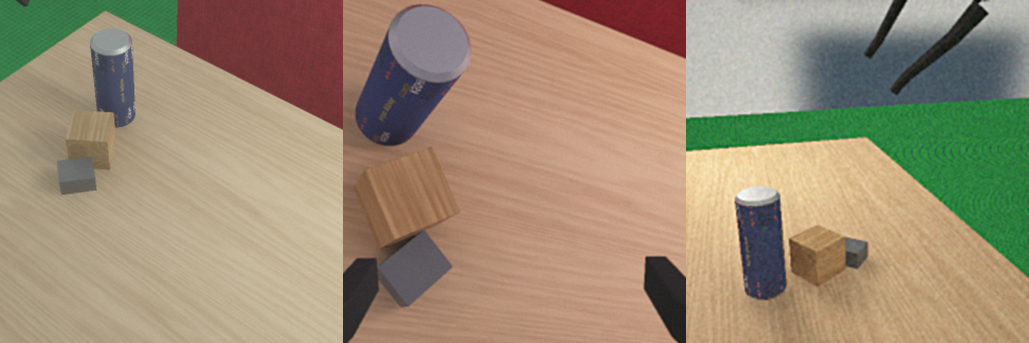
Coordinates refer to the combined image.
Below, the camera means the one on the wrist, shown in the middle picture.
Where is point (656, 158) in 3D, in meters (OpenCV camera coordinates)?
(0.150, -0.014, 0.540)

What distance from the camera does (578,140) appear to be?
50.1 cm

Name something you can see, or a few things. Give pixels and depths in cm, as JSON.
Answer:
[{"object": "can", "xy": [411, 73], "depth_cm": 29.6}, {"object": "cube", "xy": [404, 197], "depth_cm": 35.4}, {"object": "block", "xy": [412, 269], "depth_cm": 37.1}]

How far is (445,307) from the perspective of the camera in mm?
399

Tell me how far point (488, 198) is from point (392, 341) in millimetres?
141

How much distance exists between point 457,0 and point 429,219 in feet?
0.773

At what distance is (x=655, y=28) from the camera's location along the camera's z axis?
0.893 m

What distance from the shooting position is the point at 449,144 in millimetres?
439

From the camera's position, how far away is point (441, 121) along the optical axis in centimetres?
44.1

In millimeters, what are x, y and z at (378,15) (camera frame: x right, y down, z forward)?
(-121, -139, 442)

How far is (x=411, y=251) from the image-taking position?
0.373 m

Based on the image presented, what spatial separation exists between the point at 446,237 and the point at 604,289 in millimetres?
158

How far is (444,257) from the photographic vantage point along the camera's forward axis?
0.383 metres

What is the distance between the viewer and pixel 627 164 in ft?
1.709
